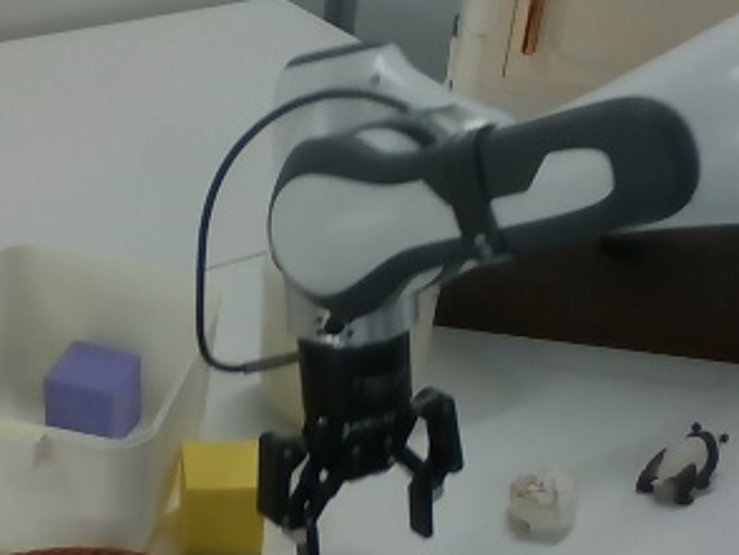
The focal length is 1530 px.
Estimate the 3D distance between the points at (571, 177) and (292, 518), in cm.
36.6
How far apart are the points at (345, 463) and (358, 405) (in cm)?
4.8
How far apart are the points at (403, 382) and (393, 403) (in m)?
0.015
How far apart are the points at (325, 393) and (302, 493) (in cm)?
8.2
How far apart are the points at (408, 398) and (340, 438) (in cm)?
5.2
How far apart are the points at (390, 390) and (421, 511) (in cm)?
12.4
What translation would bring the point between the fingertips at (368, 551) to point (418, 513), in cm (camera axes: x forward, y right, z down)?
1.4, 3.6, -2.5
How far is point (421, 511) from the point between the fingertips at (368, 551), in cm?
4.7
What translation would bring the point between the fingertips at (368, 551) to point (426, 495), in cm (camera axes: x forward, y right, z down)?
-0.2, 4.0, -3.9
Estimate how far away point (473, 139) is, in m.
0.767
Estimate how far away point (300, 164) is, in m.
0.827
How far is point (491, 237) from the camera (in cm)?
76.6
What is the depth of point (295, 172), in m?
0.828
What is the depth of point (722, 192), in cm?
71.4
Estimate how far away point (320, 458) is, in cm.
101.3
